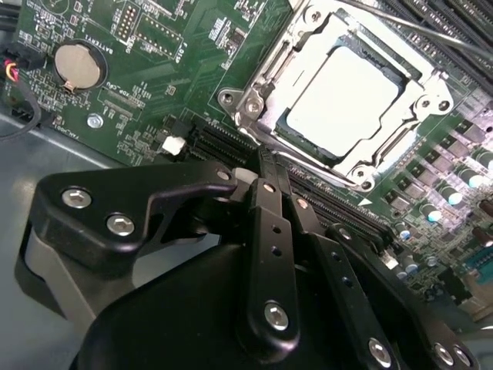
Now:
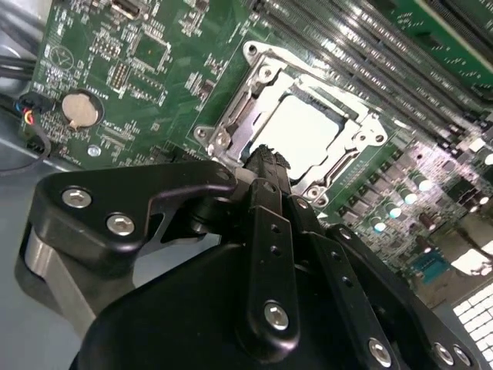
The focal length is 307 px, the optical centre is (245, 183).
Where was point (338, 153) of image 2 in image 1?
[393, 123]
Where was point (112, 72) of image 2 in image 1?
[118, 17]
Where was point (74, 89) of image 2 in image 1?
[70, 40]
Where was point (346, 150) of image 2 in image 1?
[403, 120]
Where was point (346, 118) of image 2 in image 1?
[408, 78]
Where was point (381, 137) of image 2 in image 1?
[446, 104]
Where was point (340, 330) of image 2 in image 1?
on the gripper
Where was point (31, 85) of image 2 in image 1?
[17, 35]
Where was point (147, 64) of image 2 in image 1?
[162, 6]
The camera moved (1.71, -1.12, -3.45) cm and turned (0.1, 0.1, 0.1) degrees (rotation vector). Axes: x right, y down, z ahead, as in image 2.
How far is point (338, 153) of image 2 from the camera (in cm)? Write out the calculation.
In image 1: (393, 123)
Lens distortion: small
Without the rotation = (393, 123) rotated by (-0.1, -0.1, -0.1) degrees = (392, 123)
Parallax in x = 392 - 338 = 54 px
Pixels from centre = 392 - 245 = 147 px
Depth = (focal length * move right - pixels from centre * move ahead) / parallax = (307 * 1.71 - 147 * (-3.45)) / 54 = (524.97 - (-507.15)) / 54 = 1032.12 / 54 = 19.1 cm
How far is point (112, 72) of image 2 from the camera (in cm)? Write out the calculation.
In image 1: (118, 17)
Lens distortion: small
Without the rotation = (118, 17) rotated by (-0.1, -0.1, -0.1) degrees = (117, 18)
Parallax in y = 18 - 72 = -54 px
Pixels from centre = 18 - 183 = -165 px
Depth = (focal length * move down - pixels from centre * move ahead) / parallax = (307 * (-1.12) - (-165) * (-3.45)) / (-54) = (-343.84 - 569.25) / (-54) = -913.09 / (-54) = 16.9 cm
